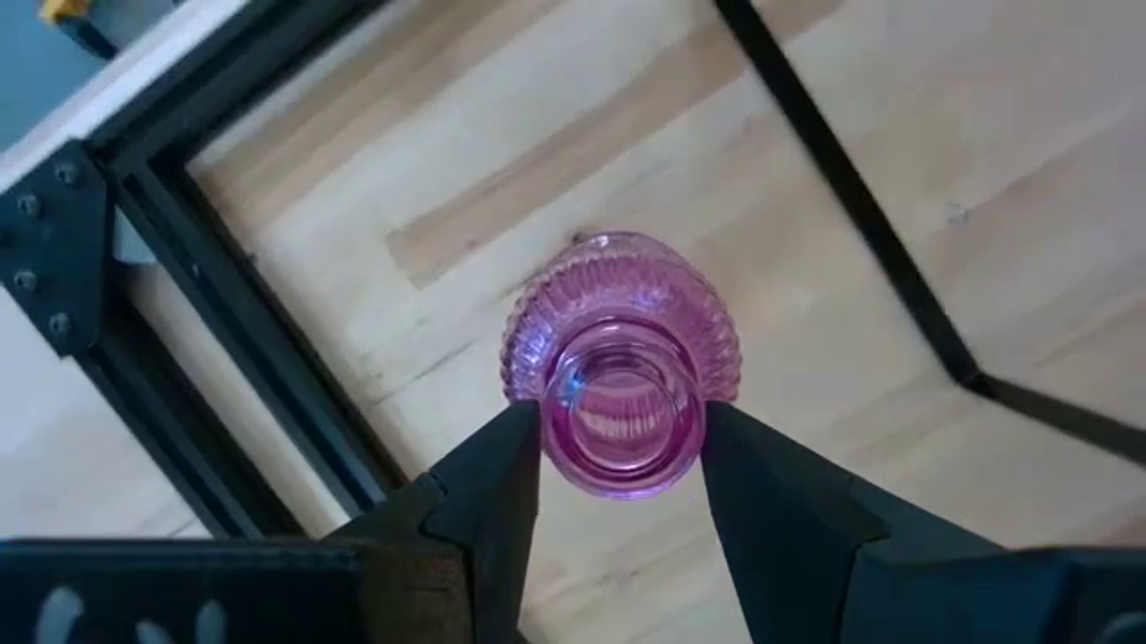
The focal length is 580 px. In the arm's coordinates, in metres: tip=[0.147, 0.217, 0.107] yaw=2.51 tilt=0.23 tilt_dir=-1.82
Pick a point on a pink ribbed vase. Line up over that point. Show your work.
Pink ribbed vase: pixel (624, 365)
Where the gripper would land: (630, 428)
Offset right in the image ≈ -0.001 m
Offset up in the image ≈ 0.014 m
Image right, in the arm's axes = (cos(yaw), sin(yaw)) = (cos(2.51), sin(2.51)) = (-0.807, 0.590)
Image up, in the arm's axes = (-sin(yaw), cos(yaw)) = (-0.590, -0.807)
Move = offset right × image right + offset up × image up = -0.001 × (-0.807, 0.590) + 0.014 × (-0.590, -0.807) = (-0.007, -0.012) m
New position = tip + move = (0.147, 0.217) + (-0.007, -0.012) = (0.140, 0.205) m
Length of the move = √((-0.007)² + (-0.012)²) = 0.014 m
Lined up before the move (within 0.02 m)? 0.014 < 0.02, so yes
